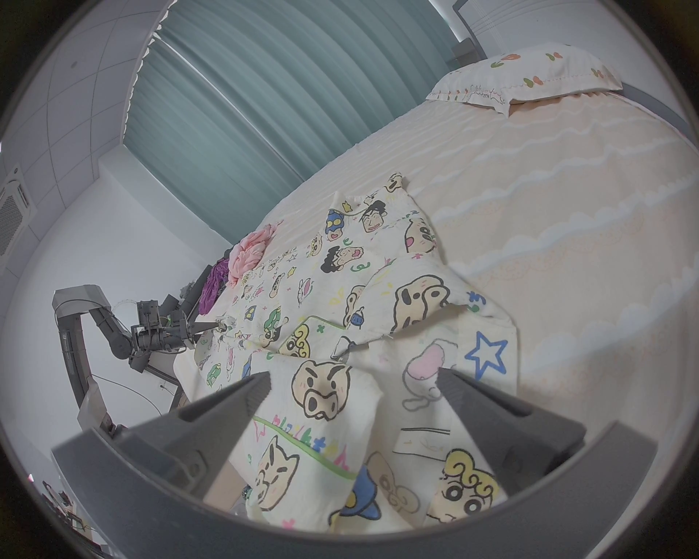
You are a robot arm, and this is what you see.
How much distance lies between point 425,236 and point 352,135, point to point?
a. 119.0 inches b. 60.5 inches
Answer: b
Work out how far point 352,135 is from the camera's viewpoint.
a. 49.0 inches b. 12.9 inches c. 31.4 inches d. 20.2 inches
Answer: a
Along the viewing direction, how far away is point 336,134?
a. 32.5 inches b. 113.5 inches c. 49.3 inches d. 74.8 inches
Answer: c
Are the camera and point 425,236 separated by more than 8 inches?
a. Yes b. No
Answer: b
Find which of point 182,281 and point 310,322 lies farther from the camera.
a. point 182,281 b. point 310,322
Answer: a
What's the distance from my viewpoint to point 414,110?
a. 28.5 inches b. 51.0 inches
Answer: a
From point 414,110, how far is point 372,244?
a. 152.0 inches b. 77.9 inches c. 20.5 inches d. 39.9 inches
Answer: d
Checking: how far is point 372,244 from my camera right now?
a. 8.1 inches b. 16.3 inches
Answer: a
